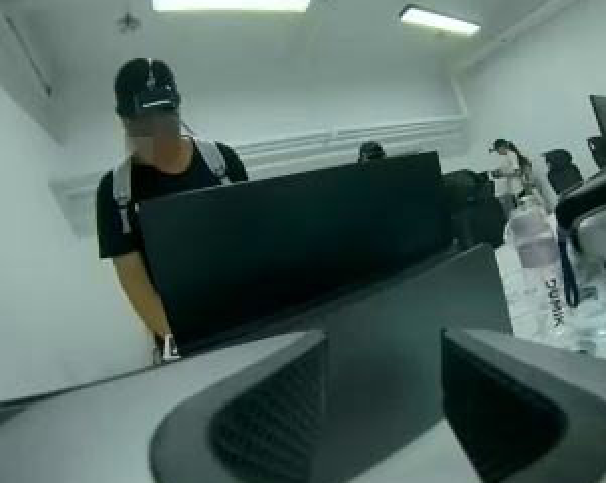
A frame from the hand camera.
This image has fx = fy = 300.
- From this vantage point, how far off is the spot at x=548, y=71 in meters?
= 2.43
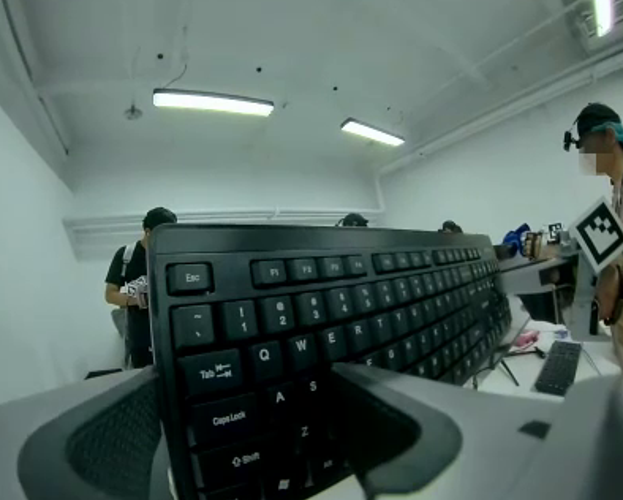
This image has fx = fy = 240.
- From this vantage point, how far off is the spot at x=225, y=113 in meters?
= 2.58
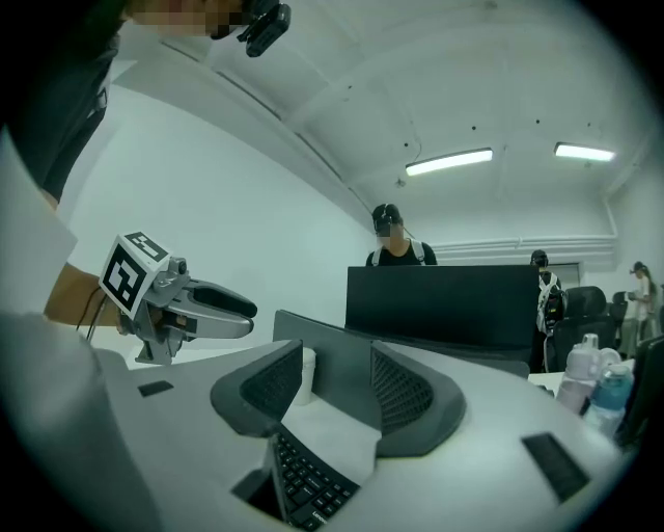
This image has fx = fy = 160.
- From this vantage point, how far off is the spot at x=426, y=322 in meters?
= 0.41
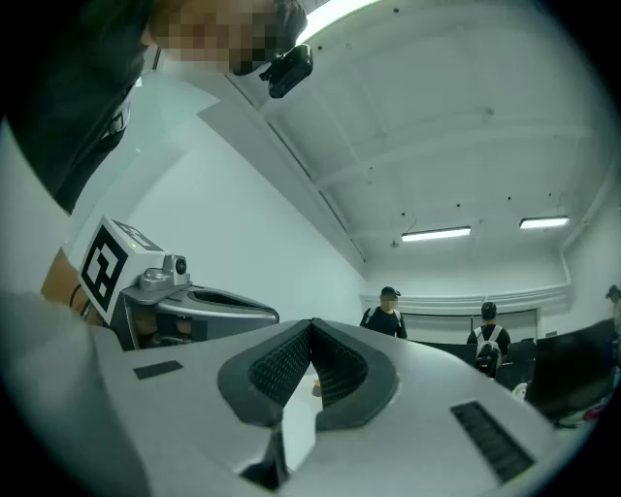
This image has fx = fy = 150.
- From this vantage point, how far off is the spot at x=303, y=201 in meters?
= 2.47
